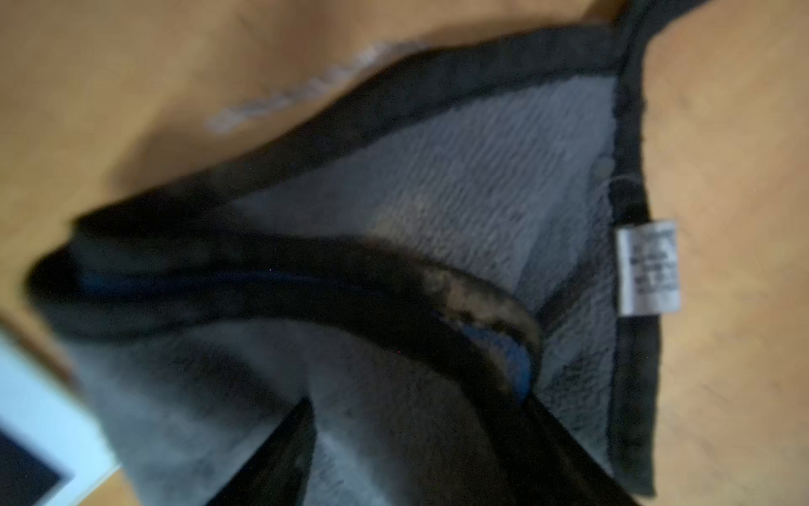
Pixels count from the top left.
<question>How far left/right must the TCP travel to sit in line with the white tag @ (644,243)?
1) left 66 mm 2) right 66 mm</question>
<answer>2</answer>
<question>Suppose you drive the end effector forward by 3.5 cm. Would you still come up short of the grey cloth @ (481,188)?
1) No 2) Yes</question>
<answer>1</answer>
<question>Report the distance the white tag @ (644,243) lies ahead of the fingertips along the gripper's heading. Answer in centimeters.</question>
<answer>0.9 cm</answer>
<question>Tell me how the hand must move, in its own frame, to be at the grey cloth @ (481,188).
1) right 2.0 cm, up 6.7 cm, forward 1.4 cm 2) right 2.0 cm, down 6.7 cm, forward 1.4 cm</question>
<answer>1</answer>
